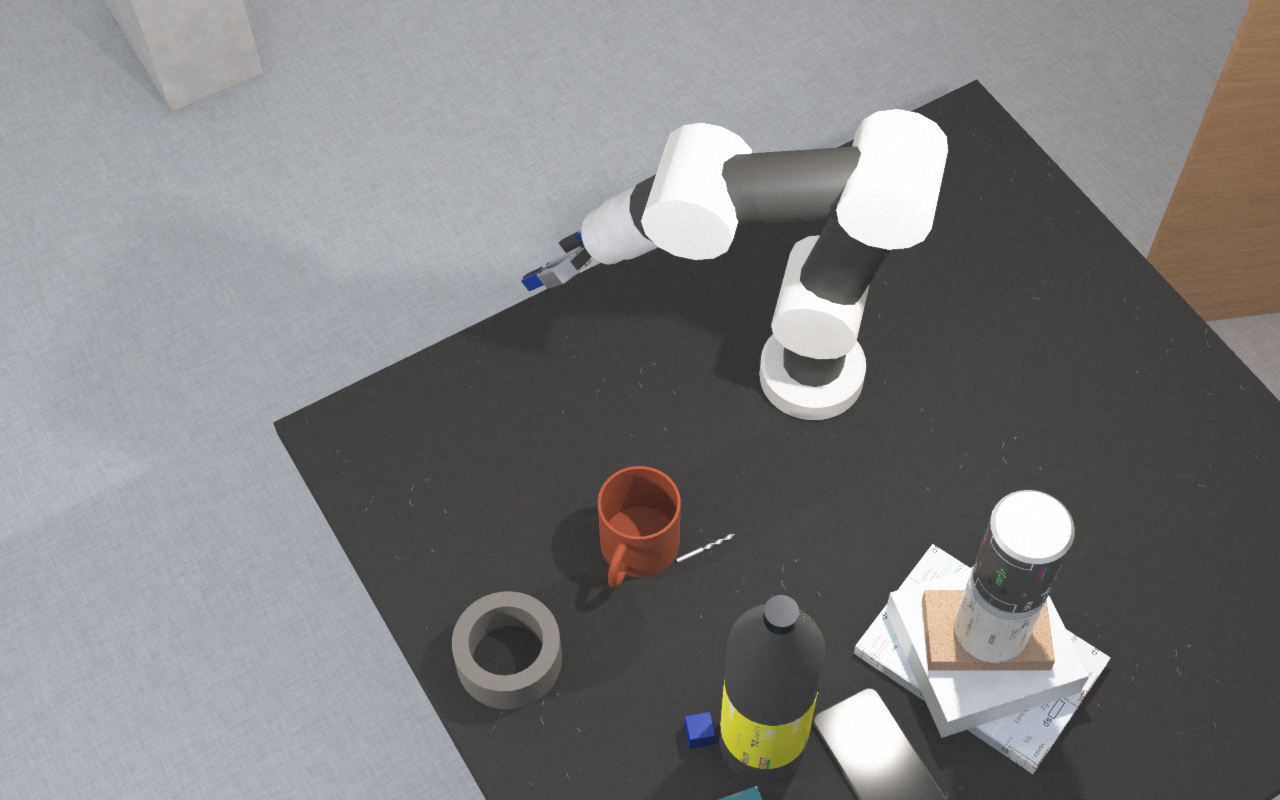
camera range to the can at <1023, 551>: 5.0 feet
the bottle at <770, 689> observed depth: 5.0 feet
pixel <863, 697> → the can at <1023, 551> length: 1.0 feet
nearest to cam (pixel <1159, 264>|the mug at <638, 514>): the mug at <638, 514>
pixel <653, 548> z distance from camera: 5.9 feet
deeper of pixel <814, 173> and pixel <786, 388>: pixel <786, 388>
